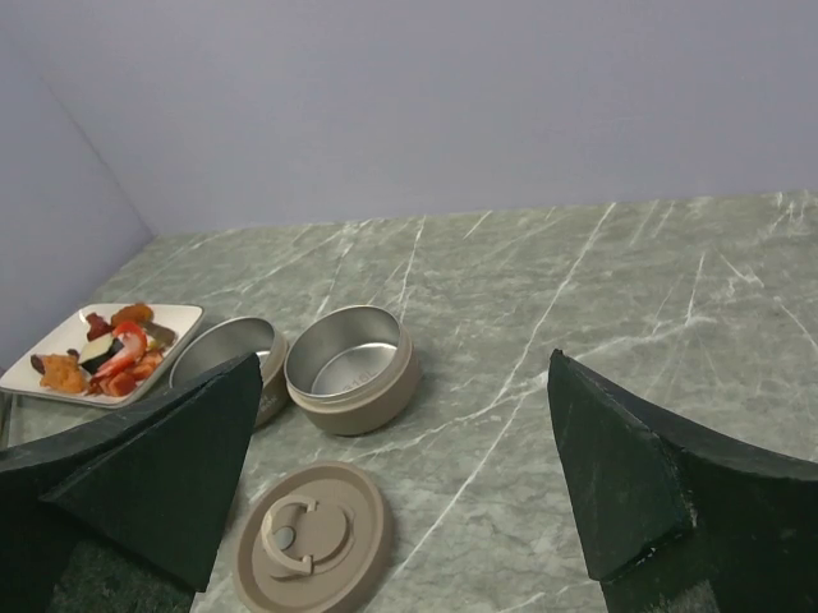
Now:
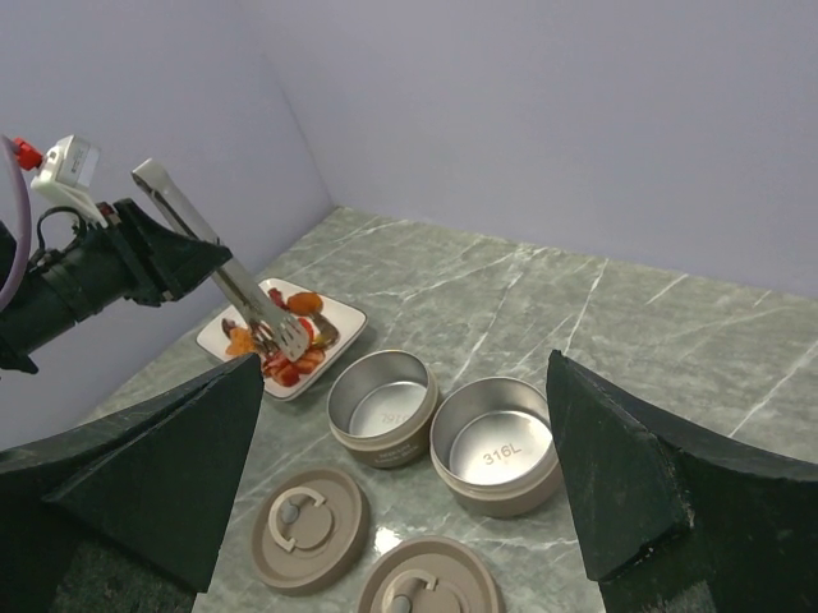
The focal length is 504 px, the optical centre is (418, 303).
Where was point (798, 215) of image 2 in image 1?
[556, 134]
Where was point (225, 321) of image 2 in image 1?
[35, 356]
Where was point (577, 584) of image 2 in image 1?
[450, 459]
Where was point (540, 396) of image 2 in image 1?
[383, 315]
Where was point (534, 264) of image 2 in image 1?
[363, 234]
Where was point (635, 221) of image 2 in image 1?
[439, 172]
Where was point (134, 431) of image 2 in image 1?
on the gripper
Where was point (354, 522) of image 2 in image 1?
hidden
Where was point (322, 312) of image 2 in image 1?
[154, 320]
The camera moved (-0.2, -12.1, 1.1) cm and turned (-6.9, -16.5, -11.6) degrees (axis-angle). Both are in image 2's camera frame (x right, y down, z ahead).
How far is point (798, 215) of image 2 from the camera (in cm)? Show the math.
Same point in image 1: (556, 134)
Lens distortion: small
Without the rotation = (556, 134) rotated by (6.9, 16.5, 11.6) degrees = (790, 86)
Shift in y = 86 - 215 = -129 px
Pixels from centre = 86 - 303 = -217 px
Depth = (focal length * move down - pixels from centre * move ahead) / shift = (504 * (-12.1) - (-217) * 1.1) / (-129) = (-6098.4 - (-238.7)) / (-129) = -5859.7 / (-129) = 45.4 cm
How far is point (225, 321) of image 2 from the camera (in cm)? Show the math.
Same point in image 1: (35, 356)
Lens distortion: small
Without the rotation = (35, 356) rotated by (6.9, 16.5, 11.6) degrees = (229, 239)
Shift in y = 239 - 321 = -82 px
Pixels from centre = 239 - 303 = -64 px
Depth = (focal length * move down - pixels from centre * move ahead) / shift = (504 * (-12.1) - (-64) * 1.1) / (-82) = (-6098.4 - (-70.4)) / (-82) = -6028 / (-82) = 73.5 cm
